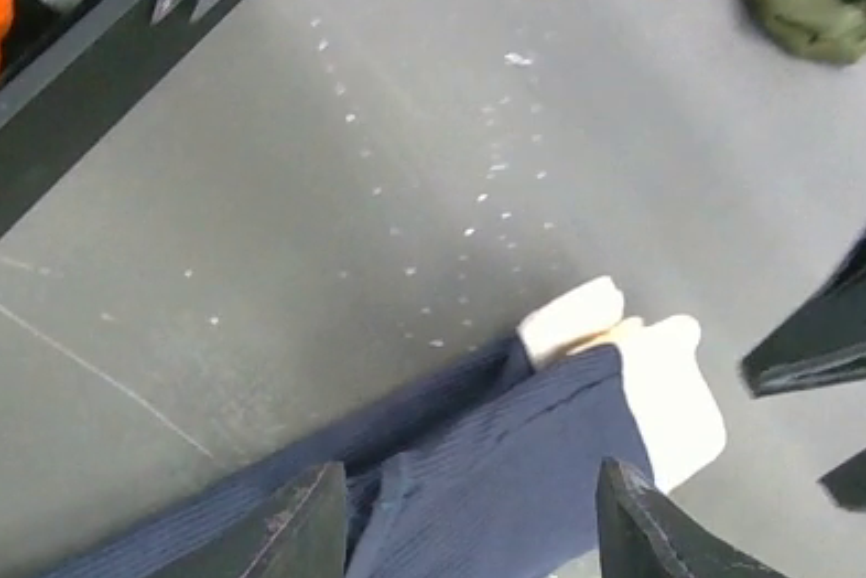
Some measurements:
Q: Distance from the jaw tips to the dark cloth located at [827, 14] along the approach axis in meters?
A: 0.327 metres along the approach axis.
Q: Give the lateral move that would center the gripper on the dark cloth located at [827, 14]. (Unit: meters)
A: Close to 0.175 metres right.
